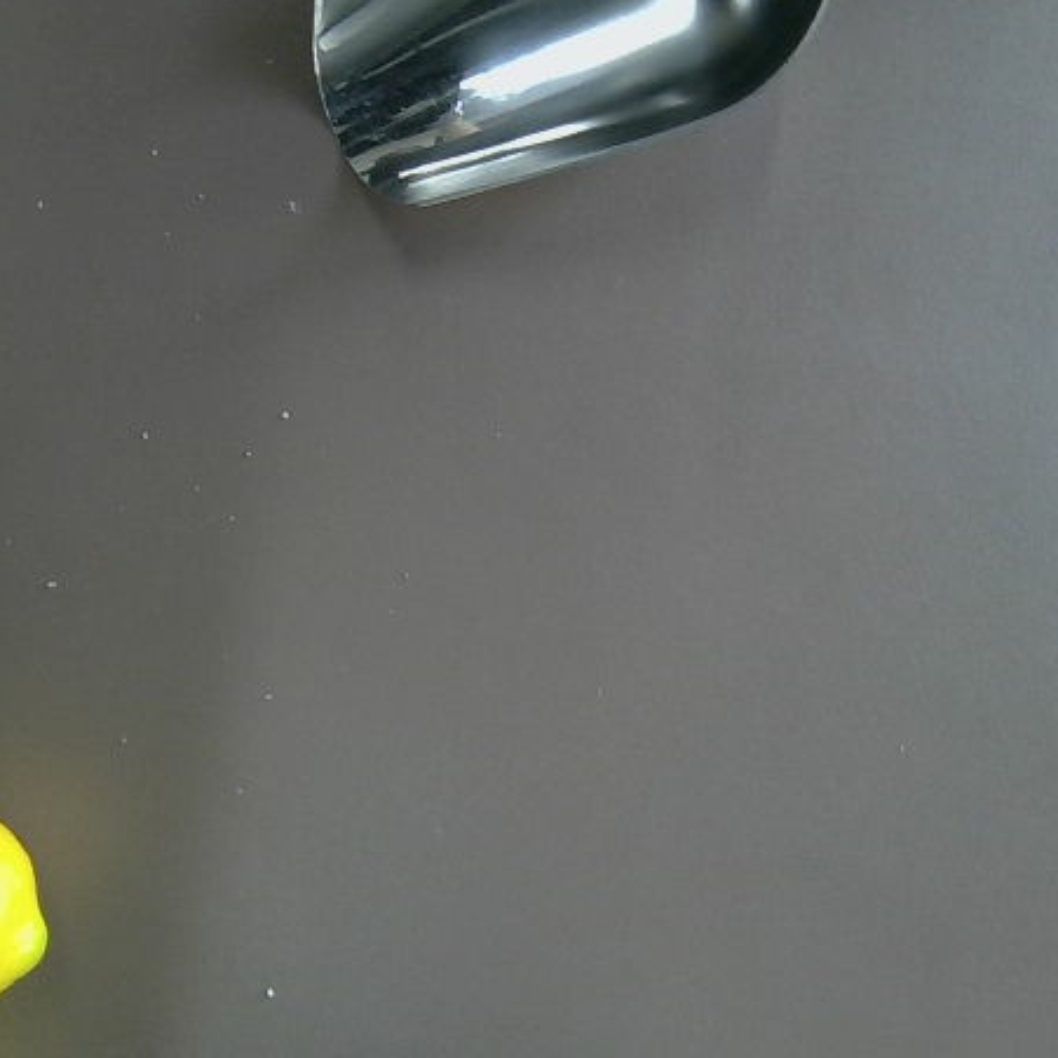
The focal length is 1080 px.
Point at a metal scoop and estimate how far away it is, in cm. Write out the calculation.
Location: (557, 36)
Opposite edges: (313, 69), (780, 69)
Span in the image = 780 - 313 = 467 px
Real span ~ 13.2 cm
Distance = focal length * real span / span in the image = 1080 * 13.2 / 467 = 30.5 cm
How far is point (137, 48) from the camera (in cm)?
32.6
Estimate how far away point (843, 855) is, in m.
0.344
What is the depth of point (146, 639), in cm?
33.6
